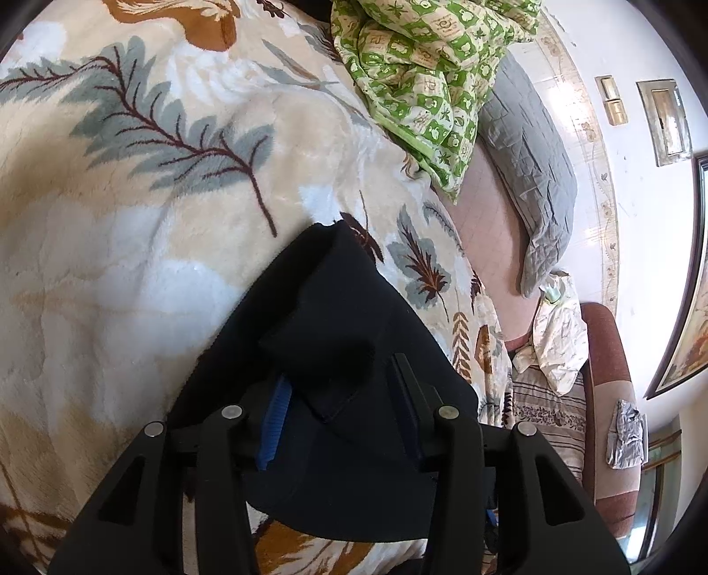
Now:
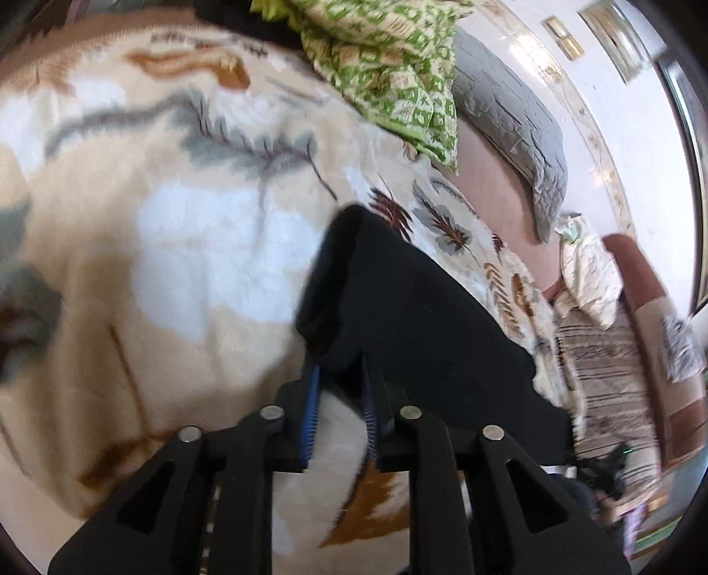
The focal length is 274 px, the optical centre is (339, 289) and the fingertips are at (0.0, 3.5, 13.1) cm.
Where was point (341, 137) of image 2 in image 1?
[315, 144]
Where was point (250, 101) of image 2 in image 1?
[221, 66]
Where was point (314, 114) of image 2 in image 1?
[289, 103]
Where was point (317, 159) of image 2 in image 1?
[264, 171]
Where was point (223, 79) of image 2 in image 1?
[196, 31]
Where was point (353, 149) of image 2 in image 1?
[328, 162]
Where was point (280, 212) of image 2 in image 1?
[172, 261]
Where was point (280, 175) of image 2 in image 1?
[193, 194]
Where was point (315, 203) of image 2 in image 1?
[239, 241]
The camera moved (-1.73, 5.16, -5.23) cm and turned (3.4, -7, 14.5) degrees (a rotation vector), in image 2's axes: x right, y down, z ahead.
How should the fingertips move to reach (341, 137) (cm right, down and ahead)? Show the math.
Same point in image 1: (315, 144)
Lens distortion: too large to triangulate
Estimated depth ≈ 19.6 cm
Right of the camera ≈ 0.1 cm
Down from the camera ≈ -12.2 cm
Offset = (right, down, depth) - fingertips = (0.1, -12.2, 19.6) - (0.0, 3.5, 13.1) = (0.1, -15.7, 6.5) cm
Between the fingers? no
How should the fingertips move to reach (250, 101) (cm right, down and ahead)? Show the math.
Same point in image 1: (221, 66)
Lens distortion: too large to triangulate
Estimated depth ≈ 20.0 cm
Right of the camera ≈ -8.3 cm
Down from the camera ≈ -17.4 cm
Offset = (right, down, depth) - fingertips = (-8.3, -17.4, 20.0) - (0.0, 3.5, 13.1) = (-8.3, -20.9, 6.9) cm
Between the fingers? no
